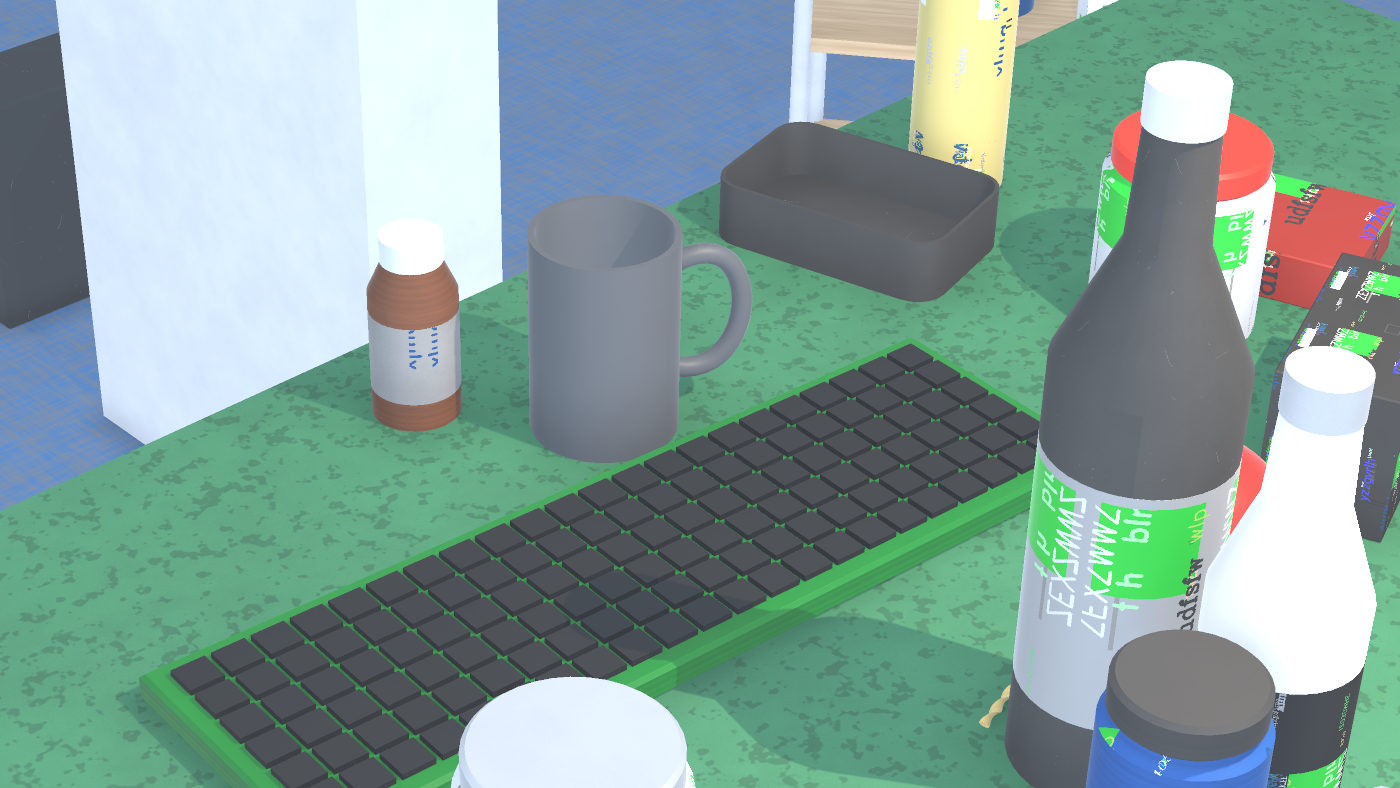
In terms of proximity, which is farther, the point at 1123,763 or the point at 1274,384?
the point at 1274,384

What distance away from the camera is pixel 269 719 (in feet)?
3.49

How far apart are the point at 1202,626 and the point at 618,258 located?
0.41m

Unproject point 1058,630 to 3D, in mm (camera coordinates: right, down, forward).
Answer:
(137, 90, 1022)

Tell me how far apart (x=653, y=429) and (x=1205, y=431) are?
1.162 feet

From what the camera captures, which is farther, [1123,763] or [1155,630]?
[1155,630]

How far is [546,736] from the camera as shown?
0.92 m

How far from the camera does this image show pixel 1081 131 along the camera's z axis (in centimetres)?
154.9

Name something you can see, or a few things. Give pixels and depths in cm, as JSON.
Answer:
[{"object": "bottle", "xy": [1304, 568], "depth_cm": 92.0}, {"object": "mug", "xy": [615, 325], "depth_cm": 121.2}]

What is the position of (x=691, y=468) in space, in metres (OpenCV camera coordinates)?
(-0.004, 0.034, 1.223)

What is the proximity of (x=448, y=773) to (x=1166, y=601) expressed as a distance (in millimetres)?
285

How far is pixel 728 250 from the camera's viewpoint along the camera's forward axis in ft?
4.10

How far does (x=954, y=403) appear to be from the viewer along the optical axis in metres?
1.27

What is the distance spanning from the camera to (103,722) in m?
1.09

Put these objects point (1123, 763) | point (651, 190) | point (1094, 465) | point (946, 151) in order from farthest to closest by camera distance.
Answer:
point (651, 190) > point (946, 151) > point (1094, 465) > point (1123, 763)

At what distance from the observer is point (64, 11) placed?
8.133 feet

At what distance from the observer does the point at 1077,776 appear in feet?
3.45

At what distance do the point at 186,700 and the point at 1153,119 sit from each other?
0.45 meters
